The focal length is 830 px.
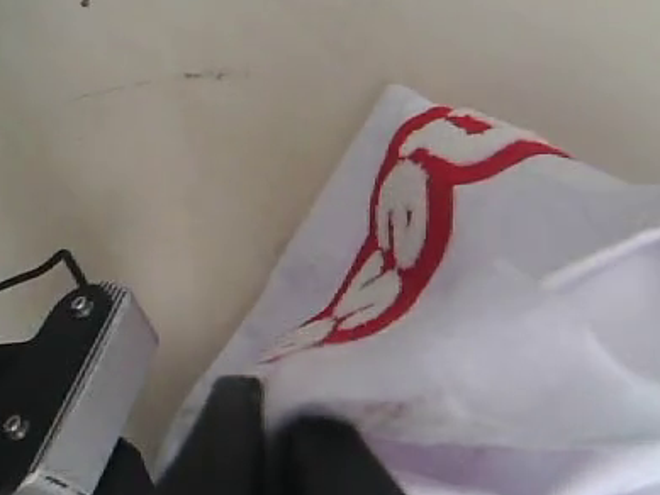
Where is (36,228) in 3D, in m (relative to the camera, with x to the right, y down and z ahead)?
(-0.170, -0.011, 0.475)

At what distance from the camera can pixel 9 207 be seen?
1.632ft

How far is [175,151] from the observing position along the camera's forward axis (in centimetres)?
42.3

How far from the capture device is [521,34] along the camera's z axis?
32.9 centimetres

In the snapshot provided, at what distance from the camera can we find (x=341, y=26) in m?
0.383

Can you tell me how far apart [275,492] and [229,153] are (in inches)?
11.98

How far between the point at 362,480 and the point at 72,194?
0.408 metres

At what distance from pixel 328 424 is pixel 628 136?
22.6cm

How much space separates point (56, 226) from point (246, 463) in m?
0.403

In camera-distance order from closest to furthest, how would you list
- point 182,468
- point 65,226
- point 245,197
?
point 182,468
point 245,197
point 65,226

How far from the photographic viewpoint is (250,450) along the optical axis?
9.4 centimetres

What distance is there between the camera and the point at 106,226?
1.439 feet

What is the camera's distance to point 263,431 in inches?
4.00

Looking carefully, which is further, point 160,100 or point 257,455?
point 160,100

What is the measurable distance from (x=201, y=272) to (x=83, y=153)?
132mm

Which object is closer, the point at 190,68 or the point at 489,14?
the point at 489,14

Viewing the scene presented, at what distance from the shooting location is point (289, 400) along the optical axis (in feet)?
0.349

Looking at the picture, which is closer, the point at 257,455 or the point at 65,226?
the point at 257,455

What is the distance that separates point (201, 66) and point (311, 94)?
0.081 m

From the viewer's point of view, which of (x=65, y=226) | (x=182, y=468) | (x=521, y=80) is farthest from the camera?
(x=65, y=226)

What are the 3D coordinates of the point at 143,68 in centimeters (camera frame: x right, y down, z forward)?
(-10.5, -10.1, 46.0)

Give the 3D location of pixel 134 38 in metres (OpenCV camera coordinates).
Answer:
(-0.113, -0.121, 0.472)

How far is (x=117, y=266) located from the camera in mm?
423
